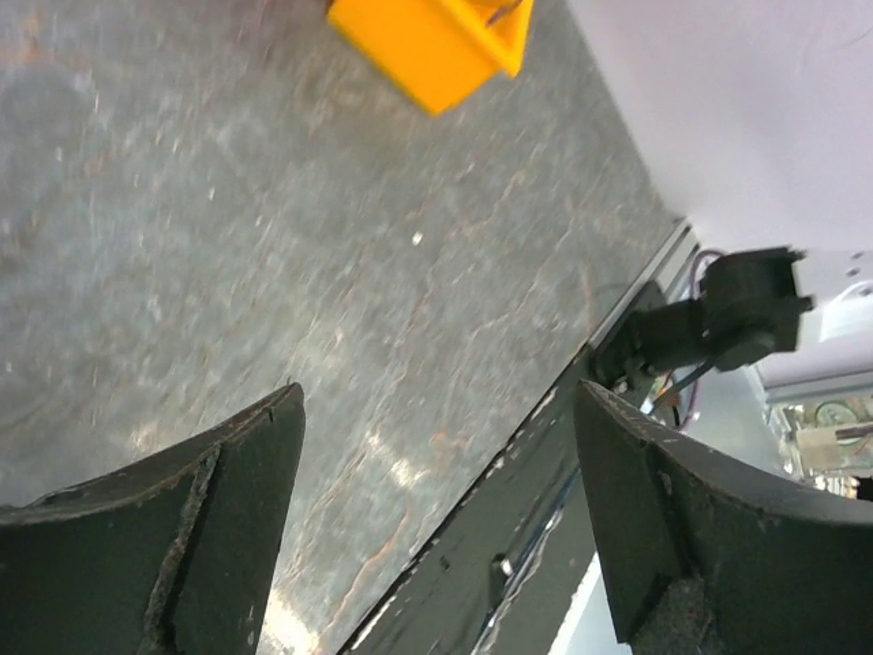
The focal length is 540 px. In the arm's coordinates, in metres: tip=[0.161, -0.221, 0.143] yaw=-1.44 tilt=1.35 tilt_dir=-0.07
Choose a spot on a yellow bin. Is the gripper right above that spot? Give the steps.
Yellow bin: at (438, 48)
Where the gripper would land: (242, 460)
Error right in the picture ~ 0.072 m
Error up in the picture ~ 0.271 m
Picture right, in the arm's axes = (cos(yaw), sin(yaw)) = (cos(-1.44), sin(-1.44)) = (0.130, -0.991)
Picture up, in the arm's axes = (-sin(yaw), cos(yaw)) = (0.991, 0.130)
Move = error right * picture right + error up * picture up = 0.072 * (0.130, -0.991) + 0.271 * (0.991, 0.130) = (0.278, -0.036) m
Target = tip + move = (0.161, -0.221) + (0.278, -0.036) = (0.439, -0.257) m
Distance to move = sqrt(0.278**2 + (-0.036)**2) = 0.280 m
Lined up (within 0.02 m)? 0.280 >= 0.02, so no
